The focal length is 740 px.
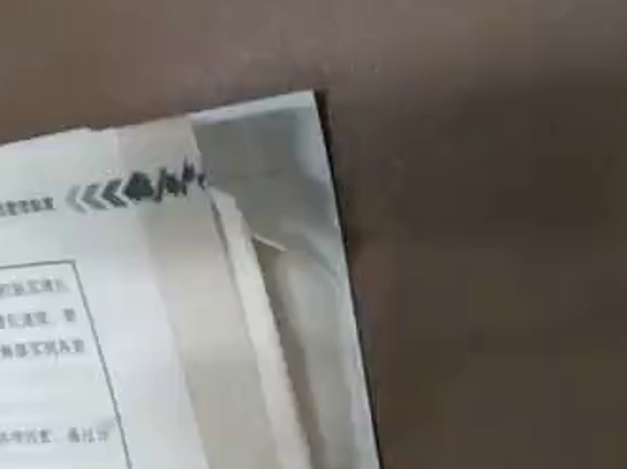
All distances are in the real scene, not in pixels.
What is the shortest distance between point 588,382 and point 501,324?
1.8cm

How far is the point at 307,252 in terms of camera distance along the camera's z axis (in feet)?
0.470

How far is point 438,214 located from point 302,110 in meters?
0.032

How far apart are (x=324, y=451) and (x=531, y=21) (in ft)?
0.293

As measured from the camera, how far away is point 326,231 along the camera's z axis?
14.2cm

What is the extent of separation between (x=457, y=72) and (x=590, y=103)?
0.88 inches

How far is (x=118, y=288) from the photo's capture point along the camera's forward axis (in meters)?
0.148

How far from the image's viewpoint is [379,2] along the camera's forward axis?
133 millimetres

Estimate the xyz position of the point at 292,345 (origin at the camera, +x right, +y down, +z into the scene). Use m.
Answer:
(-0.004, 0.022, 0.146)

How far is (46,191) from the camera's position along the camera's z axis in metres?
0.147

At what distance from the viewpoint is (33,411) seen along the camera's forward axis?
0.160 metres

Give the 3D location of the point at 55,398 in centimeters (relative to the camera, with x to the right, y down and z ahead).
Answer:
(-5.7, 3.6, 15.8)

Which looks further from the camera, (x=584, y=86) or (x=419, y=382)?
(x=419, y=382)

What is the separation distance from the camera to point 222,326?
5.72 inches

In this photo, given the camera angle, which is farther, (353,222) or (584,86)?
(353,222)

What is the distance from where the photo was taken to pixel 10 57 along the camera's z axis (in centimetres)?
18.1

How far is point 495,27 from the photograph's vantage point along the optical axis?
4.88 inches

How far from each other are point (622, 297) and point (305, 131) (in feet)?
0.207

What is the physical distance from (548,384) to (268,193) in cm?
6.3

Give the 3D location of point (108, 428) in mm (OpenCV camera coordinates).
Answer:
(-45, 42, 155)
